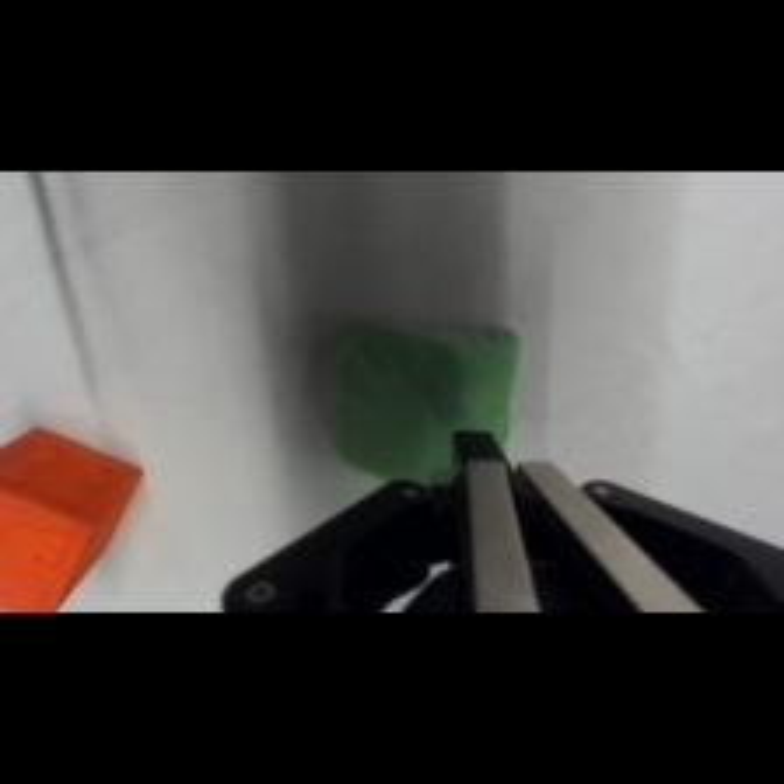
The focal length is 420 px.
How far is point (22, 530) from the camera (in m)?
0.175
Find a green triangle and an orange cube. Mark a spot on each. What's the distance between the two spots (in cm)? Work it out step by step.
Green triangle: pixel (411, 393), depth ≈ 19.4 cm
Orange cube: pixel (54, 526), depth ≈ 17.7 cm
Offset in the image plane ≈ 16.0 cm
Depth offset = 19.4 - 17.7 = 1.7 cm
Straight-line distance = sqrt(offset in the image plane^2 + depth offset^2) = sqrt(16.0^2 + 1.7^2) = 16.1 cm
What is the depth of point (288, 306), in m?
0.215
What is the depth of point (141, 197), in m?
0.194
